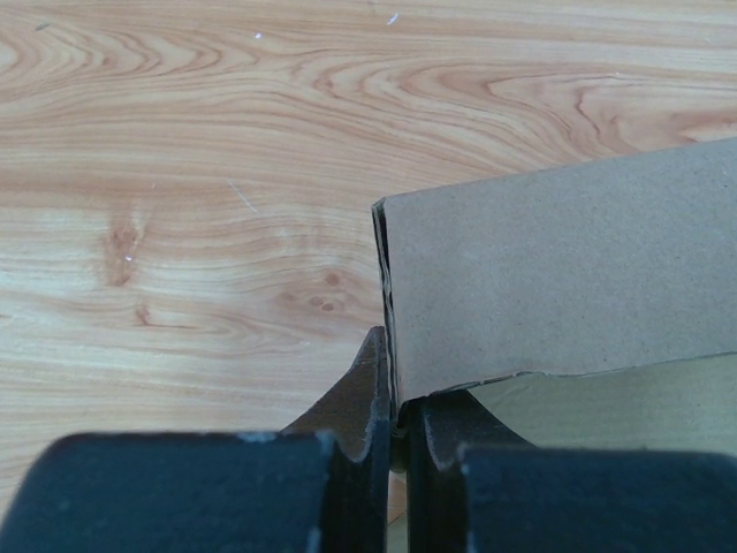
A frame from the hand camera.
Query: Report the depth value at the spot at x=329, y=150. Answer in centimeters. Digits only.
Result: 21.7
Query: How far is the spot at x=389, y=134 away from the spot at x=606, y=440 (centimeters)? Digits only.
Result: 14.8
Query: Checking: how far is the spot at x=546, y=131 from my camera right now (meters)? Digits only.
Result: 0.207
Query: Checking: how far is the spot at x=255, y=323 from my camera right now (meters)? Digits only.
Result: 0.200
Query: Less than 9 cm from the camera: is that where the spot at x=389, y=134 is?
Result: no
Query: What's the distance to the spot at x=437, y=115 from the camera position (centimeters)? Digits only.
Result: 21.5
